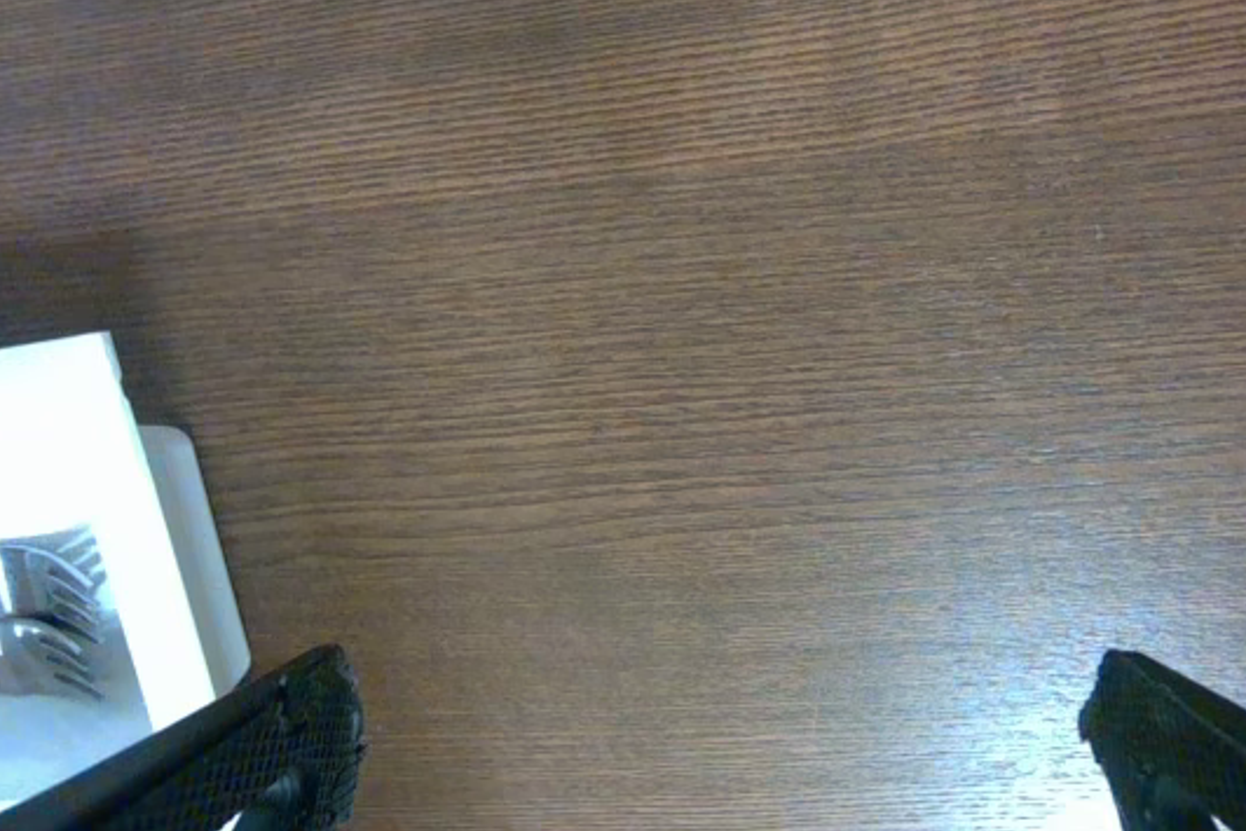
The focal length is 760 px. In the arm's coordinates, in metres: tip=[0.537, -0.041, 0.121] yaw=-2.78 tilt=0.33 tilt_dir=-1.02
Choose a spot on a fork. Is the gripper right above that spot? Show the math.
Fork: pixel (33, 661)
Where the gripper would land: (751, 483)
Offset right in the picture ~ -0.221 m
Offset up in the picture ~ -0.060 m
Picture right, in the arm's axes = (cos(yaw), sin(yaw)) = (cos(-2.78), sin(-2.78)) = (-0.935, -0.354)
Picture up, in the arm's axes = (-sin(yaw), cos(yaw)) = (0.354, -0.935)
Move = offset right * picture right + offset up * picture up = -0.221 * (-0.935, -0.354) + (-0.060) * (0.354, -0.935) = (0.185, 0.134) m
New position = tip + move = (0.537, -0.041) + (0.185, 0.134) = (0.722, 0.093) m
Distance to move = sqrt(0.185**2 + 0.134**2) = 0.228 m
Lined up (within 0.02 m)? 0.228 >= 0.02, so no
